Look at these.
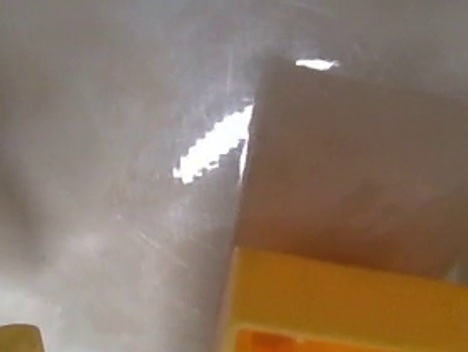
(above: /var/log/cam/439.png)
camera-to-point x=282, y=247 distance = 9.5 cm.
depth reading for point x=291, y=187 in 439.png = 8.7 cm.
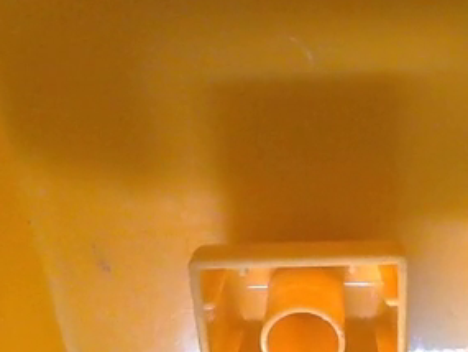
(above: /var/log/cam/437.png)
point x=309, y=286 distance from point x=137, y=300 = 4.0 cm.
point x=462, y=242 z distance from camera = 11.3 cm.
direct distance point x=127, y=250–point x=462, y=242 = 6.2 cm.
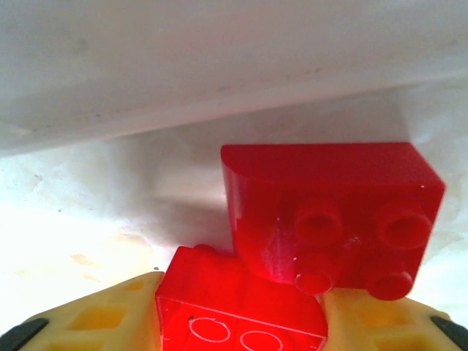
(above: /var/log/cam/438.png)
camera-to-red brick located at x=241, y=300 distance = 7.8 cm.
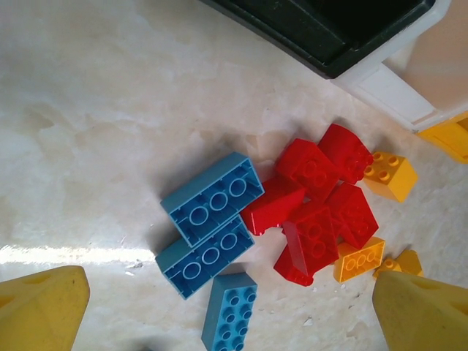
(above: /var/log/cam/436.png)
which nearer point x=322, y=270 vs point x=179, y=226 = Point x=179, y=226.
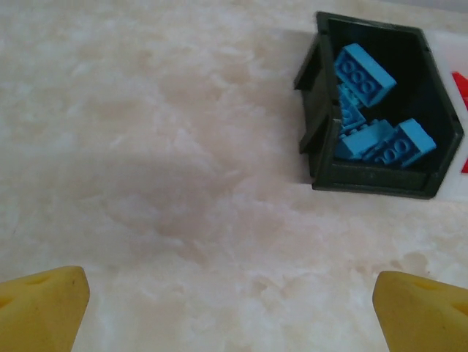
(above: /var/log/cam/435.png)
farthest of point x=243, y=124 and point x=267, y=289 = Point x=243, y=124.
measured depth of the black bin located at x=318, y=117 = 26.2 cm.
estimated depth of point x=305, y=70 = 31.2 cm.
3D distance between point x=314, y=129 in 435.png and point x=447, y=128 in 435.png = 11.6 cm.
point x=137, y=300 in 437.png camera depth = 12.7 cm.
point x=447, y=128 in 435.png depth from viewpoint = 25.2 cm.
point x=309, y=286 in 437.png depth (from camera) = 10.2 cm.
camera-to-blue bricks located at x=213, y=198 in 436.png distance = 19.5 cm.
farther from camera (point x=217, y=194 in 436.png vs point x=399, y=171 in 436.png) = Point x=399, y=171 in 436.png.
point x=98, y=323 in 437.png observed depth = 13.0 cm.
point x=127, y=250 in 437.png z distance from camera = 12.4 cm.
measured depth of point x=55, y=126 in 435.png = 28.2 cm.
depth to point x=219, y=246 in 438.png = 9.9 cm.
